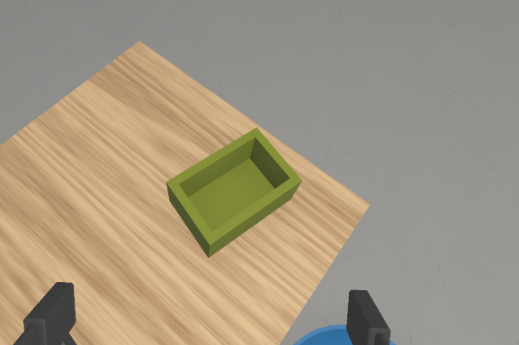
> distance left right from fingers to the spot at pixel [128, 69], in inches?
4.6 in to the left
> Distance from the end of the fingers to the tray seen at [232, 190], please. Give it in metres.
about 0.221 m
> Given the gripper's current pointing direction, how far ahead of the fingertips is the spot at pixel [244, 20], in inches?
about 14.8 in
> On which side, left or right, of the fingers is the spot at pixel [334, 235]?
right
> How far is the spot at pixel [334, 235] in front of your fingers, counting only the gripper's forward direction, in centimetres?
about 20.4 cm
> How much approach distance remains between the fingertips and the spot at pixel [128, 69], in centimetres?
about 30.6 cm
